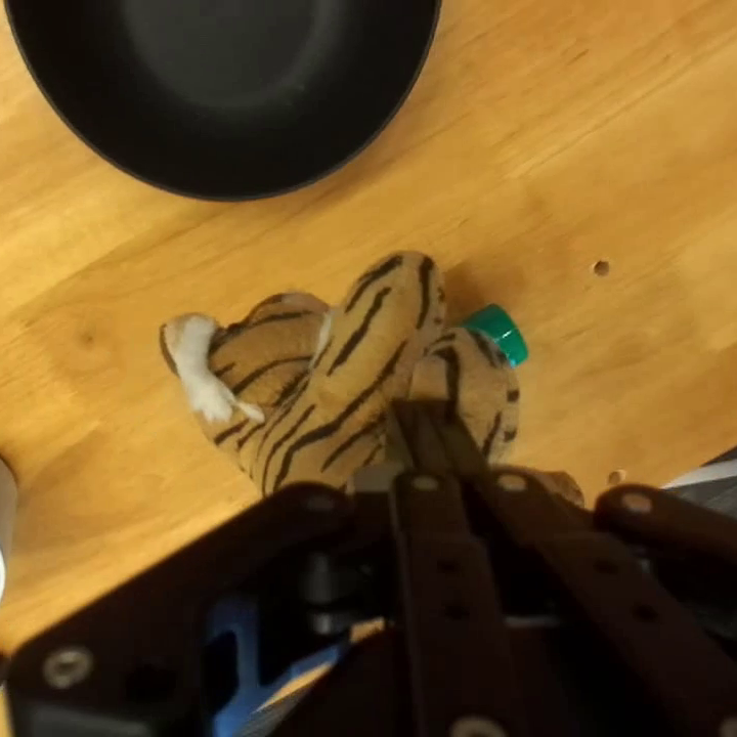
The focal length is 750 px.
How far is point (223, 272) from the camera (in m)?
0.391
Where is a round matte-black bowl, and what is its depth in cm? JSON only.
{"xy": [228, 95], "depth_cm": 35.9}
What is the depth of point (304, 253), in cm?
39.3
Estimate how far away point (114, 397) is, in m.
0.407
